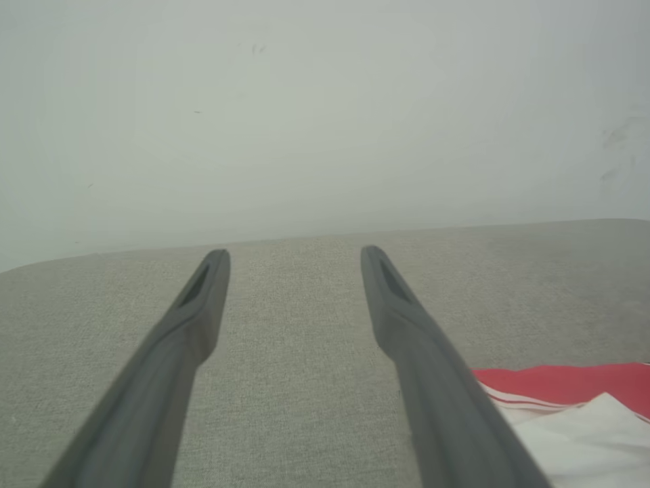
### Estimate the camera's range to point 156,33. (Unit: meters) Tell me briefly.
Point 156,33 appears at a camera distance of 0.476 m.

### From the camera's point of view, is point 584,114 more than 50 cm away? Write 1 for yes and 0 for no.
1

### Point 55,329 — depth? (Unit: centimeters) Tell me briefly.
In this image, the depth of point 55,329 is roughly 31.3 cm.

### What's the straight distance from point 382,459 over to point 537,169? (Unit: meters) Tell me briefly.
Taking depth into account, point 382,459 and point 537,169 are 0.695 m apart.

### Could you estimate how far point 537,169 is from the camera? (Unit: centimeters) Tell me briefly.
The camera is separated from point 537,169 by 69.8 cm.

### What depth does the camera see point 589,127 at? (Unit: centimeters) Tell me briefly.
From the lens, point 589,127 is about 67.0 cm away.

